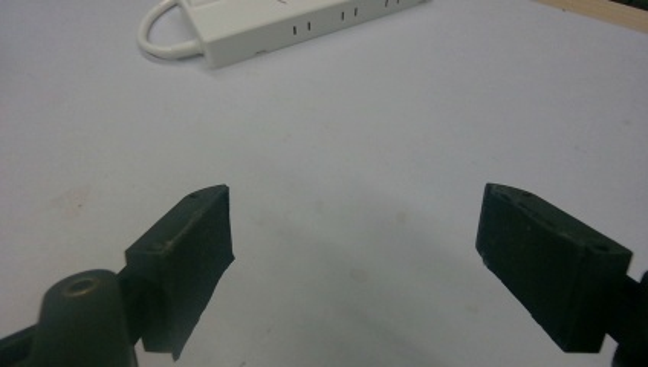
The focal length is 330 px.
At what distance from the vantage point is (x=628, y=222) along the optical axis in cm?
19.3

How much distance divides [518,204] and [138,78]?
0.262 metres

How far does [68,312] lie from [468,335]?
0.162 meters

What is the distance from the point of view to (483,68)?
0.858ft

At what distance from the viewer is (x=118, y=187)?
197 mm

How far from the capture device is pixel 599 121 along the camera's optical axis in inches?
9.25

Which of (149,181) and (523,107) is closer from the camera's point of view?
(149,181)

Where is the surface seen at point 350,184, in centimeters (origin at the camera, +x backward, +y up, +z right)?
(-20.2, -0.1, 1.7)

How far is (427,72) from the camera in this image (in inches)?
10.12

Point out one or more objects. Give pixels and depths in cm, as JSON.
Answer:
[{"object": "strip", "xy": [306, 23], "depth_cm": 25.9}]

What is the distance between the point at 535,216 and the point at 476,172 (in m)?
0.140

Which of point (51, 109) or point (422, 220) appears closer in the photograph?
point (422, 220)

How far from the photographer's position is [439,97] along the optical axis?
24.3cm

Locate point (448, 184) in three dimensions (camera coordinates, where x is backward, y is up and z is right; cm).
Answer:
(-20.4, -0.1, 7.7)

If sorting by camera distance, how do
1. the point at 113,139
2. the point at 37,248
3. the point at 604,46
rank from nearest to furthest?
the point at 37,248
the point at 113,139
the point at 604,46

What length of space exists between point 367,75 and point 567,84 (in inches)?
6.10

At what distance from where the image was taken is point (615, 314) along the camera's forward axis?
0.066 m

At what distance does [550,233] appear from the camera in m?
0.072
